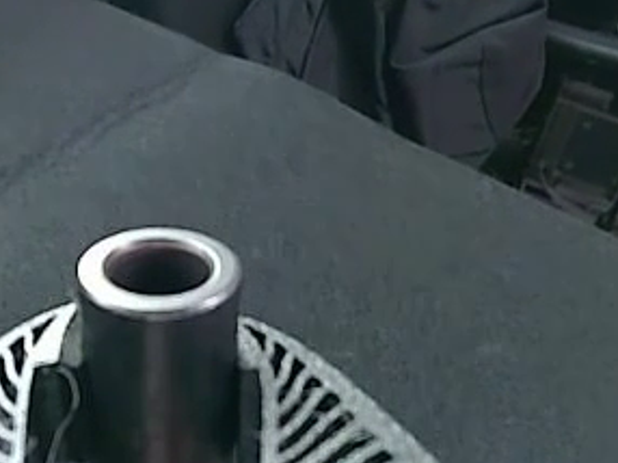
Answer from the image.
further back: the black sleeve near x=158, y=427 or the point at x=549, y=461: the point at x=549, y=461
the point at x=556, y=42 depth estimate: 99.9 cm
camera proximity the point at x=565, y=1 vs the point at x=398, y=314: the point at x=398, y=314
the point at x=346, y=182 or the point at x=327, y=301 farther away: the point at x=346, y=182
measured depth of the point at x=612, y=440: 35.9 cm
